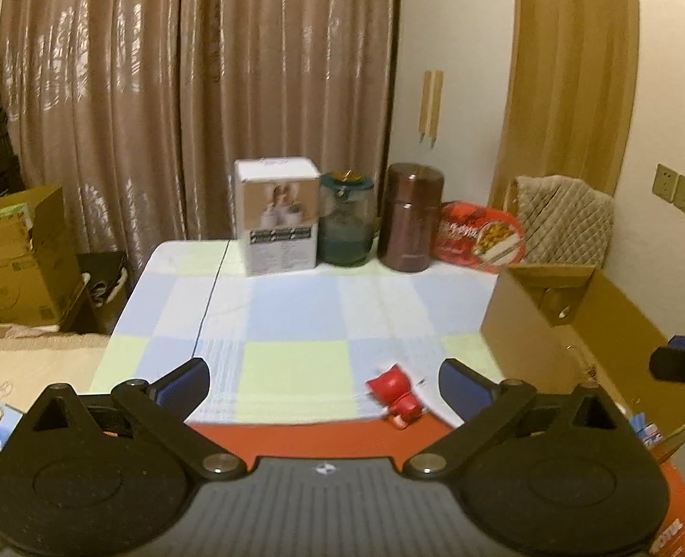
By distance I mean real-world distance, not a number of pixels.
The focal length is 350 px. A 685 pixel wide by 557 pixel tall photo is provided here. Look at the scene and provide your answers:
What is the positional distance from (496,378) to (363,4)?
4.788 ft

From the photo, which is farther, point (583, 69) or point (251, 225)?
point (583, 69)

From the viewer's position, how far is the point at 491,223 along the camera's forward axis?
0.676 metres

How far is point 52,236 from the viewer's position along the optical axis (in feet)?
2.702

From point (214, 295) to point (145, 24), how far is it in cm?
126.2

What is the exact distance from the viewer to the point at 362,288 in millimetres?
627

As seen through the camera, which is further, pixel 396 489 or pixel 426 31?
pixel 426 31

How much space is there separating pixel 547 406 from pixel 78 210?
181.9 cm

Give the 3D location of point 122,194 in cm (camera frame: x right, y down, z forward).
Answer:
(-98.9, -38.3, 135.2)

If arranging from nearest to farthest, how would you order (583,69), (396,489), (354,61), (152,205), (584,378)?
(396,489), (584,378), (583,69), (354,61), (152,205)

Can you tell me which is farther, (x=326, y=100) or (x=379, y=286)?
(x=326, y=100)

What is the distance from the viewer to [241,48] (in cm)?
116.8

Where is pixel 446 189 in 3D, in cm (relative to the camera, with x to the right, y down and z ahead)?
(30.7, -26.2, 99.7)

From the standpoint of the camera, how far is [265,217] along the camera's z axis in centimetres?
57.7

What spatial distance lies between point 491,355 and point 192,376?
0.482 metres

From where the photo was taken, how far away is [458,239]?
27.64 inches

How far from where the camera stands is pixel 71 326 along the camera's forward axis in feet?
3.061

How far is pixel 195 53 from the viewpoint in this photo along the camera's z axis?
41.67 inches

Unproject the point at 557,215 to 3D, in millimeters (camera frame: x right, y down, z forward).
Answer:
(541, -156, 766)

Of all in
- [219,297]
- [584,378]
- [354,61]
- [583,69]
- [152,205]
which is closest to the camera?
[584,378]

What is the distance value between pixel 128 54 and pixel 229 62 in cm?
44.5

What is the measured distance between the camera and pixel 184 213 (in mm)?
1445

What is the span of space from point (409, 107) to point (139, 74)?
1094mm
